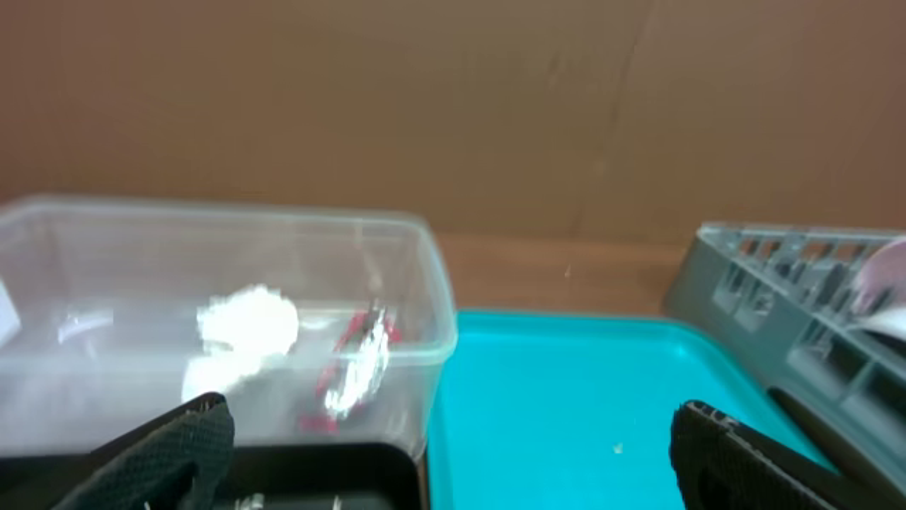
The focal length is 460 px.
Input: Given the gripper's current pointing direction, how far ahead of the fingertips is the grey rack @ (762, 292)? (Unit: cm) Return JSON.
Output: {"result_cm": 30.0}
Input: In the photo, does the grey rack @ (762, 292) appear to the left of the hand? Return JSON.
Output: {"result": false}
